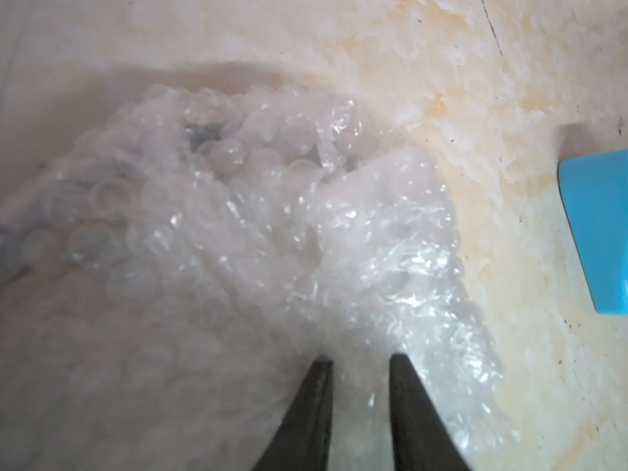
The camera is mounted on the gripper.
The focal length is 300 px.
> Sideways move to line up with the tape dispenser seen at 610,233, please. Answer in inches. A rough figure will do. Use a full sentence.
I need to move sideways to line up with the tape dispenser seen at 610,233, and the move is 6 inches to the right.
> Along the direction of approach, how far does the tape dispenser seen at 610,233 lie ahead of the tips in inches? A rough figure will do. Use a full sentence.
The gripper's remaining advance to be level with the tape dispenser seen at 610,233 is 4 inches.
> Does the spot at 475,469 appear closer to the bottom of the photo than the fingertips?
Yes.
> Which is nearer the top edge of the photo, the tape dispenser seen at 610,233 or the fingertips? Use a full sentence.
The tape dispenser seen at 610,233 is nearer the top of the photo than the fingertips.
